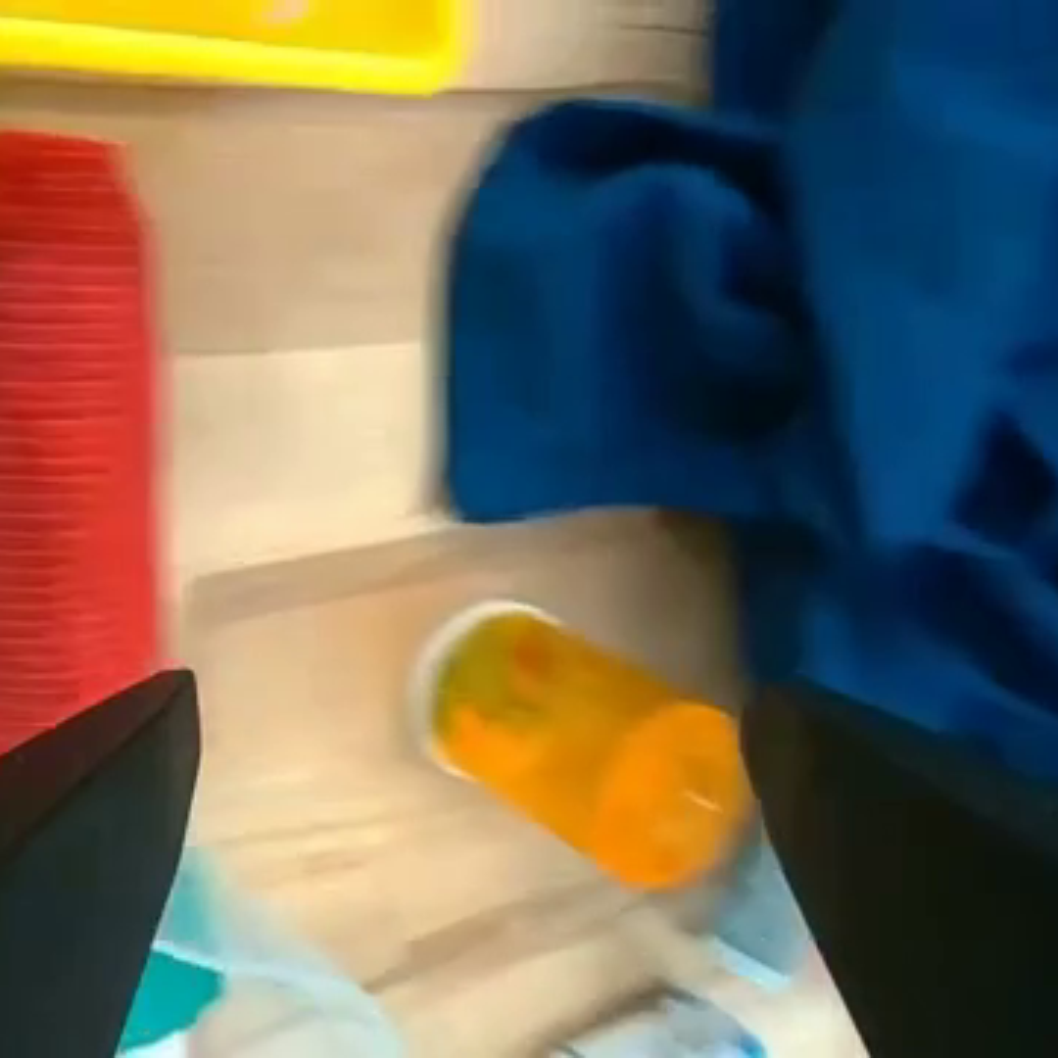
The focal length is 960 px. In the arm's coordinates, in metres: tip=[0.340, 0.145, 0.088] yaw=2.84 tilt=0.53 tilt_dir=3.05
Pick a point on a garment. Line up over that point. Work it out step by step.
Garment: at (891, 310)
Where the gripper would land: (201, 531)
Error right in the picture ≈ 0.124 m
Error up in the picture ≈ 0.044 m
Picture right, in the arm's axes = (cos(yaw), sin(yaw)) = (cos(2.84), sin(2.84)) = (-0.955, 0.297)
Picture up, in the arm's axes = (-sin(yaw), cos(yaw)) = (-0.297, -0.955)
Move = error right × picture right + error up × picture up = 0.124 × (-0.955, 0.297) + 0.044 × (-0.297, -0.955) = (-0.131, -0.005) m
Target = tip + move = (0.340, 0.145) + (-0.131, -0.005) = (0.209, 0.140) m
Distance to move = √((-0.131)² + (-0.005)²) = 0.131 m
Lined up before the move (within 0.02 m)? 0.131 ≥ 0.02, so no
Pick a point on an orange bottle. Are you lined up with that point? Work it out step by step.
Orange bottle: at (551, 721)
Where the gripper would land: (201, 531)
Error right in the picture ≈ 0.059 m
Error up in the picture ≈ -0.039 m
Picture right, in the arm's axes = (cos(yaw), sin(yaw)) = (cos(2.84), sin(2.84)) = (-0.955, 0.297)
Picture up, in the arm's axes = (-sin(yaw), cos(yaw)) = (-0.297, -0.955)
Move = error right × picture right + error up × picture up = 0.059 × (-0.955, 0.297) + (-0.039) × (-0.297, -0.955) = (-0.045, 0.055) m
Target = tip + move = (0.340, 0.145) + (-0.045, 0.055) = (0.295, 0.200) m
Distance to move = √((-0.045)² + 0.055²) = 0.071 m
Lined up (within 0.02 m)? 0.071 ≥ 0.02, so no
